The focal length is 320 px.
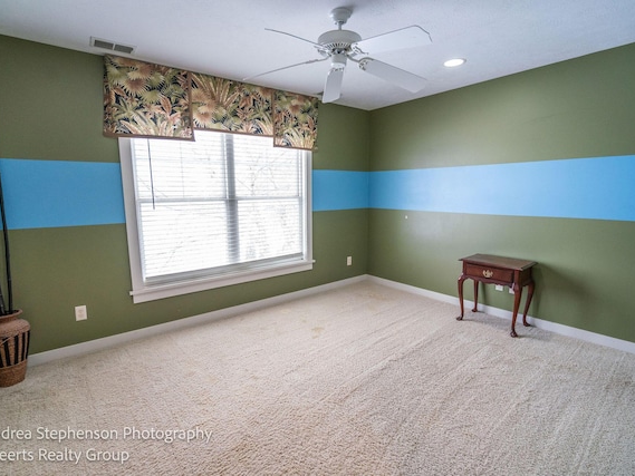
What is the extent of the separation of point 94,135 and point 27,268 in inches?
45.1

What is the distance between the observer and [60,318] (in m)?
2.52

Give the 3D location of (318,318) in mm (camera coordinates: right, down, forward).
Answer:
(9, 859, 3412)

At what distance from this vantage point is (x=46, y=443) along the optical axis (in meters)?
1.71

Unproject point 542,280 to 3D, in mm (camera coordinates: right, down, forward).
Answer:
(2155, 406, 3112)

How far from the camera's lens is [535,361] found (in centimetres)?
256

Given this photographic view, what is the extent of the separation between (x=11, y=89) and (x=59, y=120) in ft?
1.03

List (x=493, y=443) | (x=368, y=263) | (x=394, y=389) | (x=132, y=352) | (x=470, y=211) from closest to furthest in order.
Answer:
(x=493, y=443), (x=394, y=389), (x=132, y=352), (x=470, y=211), (x=368, y=263)

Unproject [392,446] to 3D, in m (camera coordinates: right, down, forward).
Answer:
(0.40, 1.12, 1.72)

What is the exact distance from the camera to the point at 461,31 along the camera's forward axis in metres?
2.24

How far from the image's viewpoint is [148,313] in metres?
2.95

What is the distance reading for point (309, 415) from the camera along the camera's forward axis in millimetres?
1952

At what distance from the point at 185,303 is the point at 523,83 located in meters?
3.90

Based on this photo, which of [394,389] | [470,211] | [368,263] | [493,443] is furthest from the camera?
[368,263]

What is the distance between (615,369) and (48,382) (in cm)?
415

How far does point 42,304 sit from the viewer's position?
2.44 metres

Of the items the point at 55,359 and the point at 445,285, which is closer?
the point at 55,359

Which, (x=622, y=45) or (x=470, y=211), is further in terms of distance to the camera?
(x=470, y=211)

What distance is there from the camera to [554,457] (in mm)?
1666

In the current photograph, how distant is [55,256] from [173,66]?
187 centimetres

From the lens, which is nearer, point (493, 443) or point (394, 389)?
point (493, 443)

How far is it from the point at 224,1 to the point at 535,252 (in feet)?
10.9

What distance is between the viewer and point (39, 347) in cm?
246
